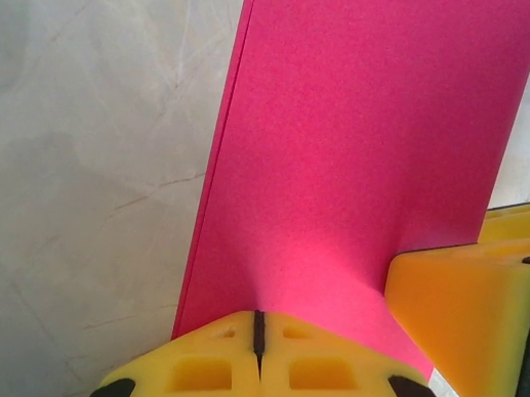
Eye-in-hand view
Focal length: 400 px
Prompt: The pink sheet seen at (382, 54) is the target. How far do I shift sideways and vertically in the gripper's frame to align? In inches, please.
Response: It's 1.1 in right and 2.3 in up in the gripper's frame.

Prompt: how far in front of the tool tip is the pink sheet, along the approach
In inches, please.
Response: 1.0 in from the fingertips.

